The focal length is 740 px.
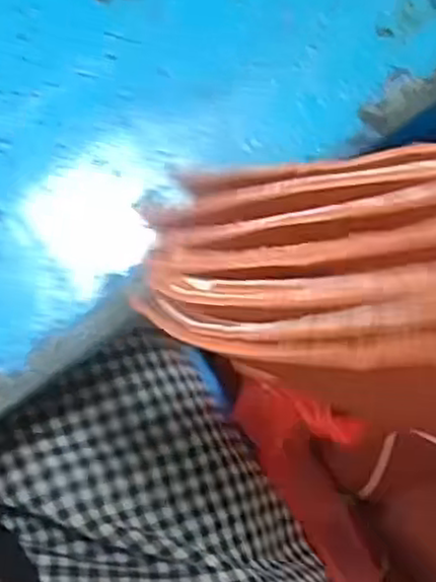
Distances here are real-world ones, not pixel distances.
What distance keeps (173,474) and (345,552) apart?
20.4cm

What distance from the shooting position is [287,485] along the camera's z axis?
19.06 inches

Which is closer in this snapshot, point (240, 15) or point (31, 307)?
point (31, 307)

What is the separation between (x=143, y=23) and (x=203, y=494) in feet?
0.766

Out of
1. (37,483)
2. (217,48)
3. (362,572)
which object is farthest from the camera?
(362,572)

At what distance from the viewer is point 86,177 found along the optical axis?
0.904 ft

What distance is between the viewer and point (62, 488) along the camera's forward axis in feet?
1.153

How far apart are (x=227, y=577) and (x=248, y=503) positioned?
0.060m

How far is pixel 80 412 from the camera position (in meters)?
0.376

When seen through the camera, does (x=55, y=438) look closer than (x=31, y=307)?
No

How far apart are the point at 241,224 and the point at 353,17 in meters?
0.172

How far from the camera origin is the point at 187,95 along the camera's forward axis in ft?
0.941

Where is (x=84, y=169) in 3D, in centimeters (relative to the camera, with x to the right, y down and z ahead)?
(-5.0, -4.6, 27.6)

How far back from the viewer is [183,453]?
0.387 metres

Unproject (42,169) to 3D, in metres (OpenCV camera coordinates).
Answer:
(-0.066, -0.045, 0.274)

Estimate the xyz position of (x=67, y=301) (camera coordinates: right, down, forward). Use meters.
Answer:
(-0.055, 0.004, 0.266)

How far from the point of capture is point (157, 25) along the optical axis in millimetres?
288

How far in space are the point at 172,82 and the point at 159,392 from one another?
0.175m

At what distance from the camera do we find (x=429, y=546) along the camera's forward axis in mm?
720

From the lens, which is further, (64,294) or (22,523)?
(22,523)

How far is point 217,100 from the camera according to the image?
288 mm

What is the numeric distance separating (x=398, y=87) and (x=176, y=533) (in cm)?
23.3

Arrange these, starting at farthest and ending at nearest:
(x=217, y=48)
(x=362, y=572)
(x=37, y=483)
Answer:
(x=362, y=572)
(x=37, y=483)
(x=217, y=48)
